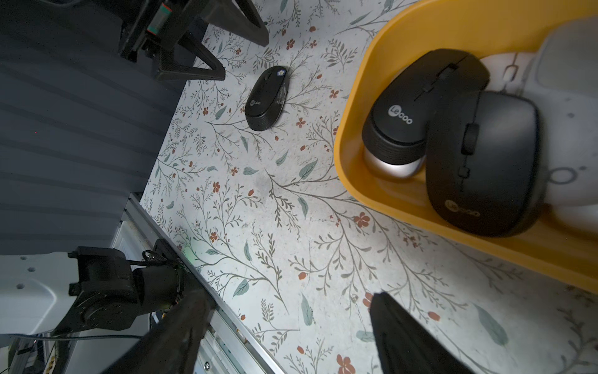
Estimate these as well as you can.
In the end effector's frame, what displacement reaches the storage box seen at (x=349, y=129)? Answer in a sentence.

Using the gripper's own axes, the move from the fingertips to the storage box seen at (x=349, y=129) is 2.1 inches to the right, 1.7 inches up and 5.1 inches forward.

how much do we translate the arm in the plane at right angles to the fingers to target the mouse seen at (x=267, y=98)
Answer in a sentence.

Lining up the fingers on the mouse seen at (x=267, y=98) means moving them 1.4 inches to the left and 2.1 inches up.

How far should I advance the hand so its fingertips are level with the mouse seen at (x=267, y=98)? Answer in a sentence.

Projected onto the approach axis, the distance from the fingertips to the mouse seen at (x=267, y=98) comes to 10.1 inches.

